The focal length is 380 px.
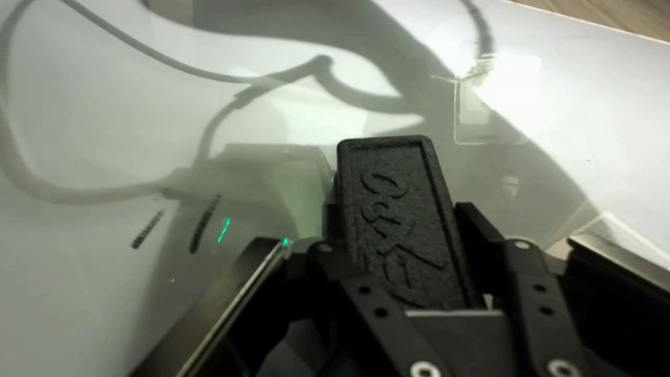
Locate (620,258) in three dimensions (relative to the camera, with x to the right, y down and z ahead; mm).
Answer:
(86, 21, 115)

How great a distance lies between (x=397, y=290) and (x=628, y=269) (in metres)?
0.07

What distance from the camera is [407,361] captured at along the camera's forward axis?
0.07 m

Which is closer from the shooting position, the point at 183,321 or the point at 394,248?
the point at 183,321

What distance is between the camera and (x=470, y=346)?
86 mm

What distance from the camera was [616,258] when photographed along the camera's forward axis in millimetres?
115

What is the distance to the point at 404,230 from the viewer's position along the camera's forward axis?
0.15 m

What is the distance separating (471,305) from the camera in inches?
5.02

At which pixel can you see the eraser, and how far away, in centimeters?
[387,180], 16.8 centimeters

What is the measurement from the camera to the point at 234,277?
106 millimetres

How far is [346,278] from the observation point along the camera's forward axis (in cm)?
10.0

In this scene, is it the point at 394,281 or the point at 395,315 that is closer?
the point at 395,315

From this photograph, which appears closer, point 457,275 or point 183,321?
point 183,321

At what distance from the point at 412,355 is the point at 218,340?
0.04 m

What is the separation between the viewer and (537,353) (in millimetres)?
73

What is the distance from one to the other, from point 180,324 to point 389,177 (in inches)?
4.16

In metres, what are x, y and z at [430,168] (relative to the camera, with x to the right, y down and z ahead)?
(0.042, -0.009, 0.170)
